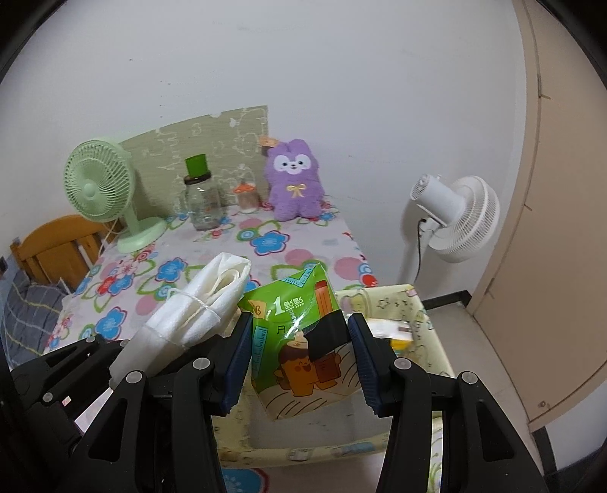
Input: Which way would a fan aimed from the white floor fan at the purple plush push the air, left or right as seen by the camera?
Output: Left.
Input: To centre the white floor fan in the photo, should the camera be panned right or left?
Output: Right.
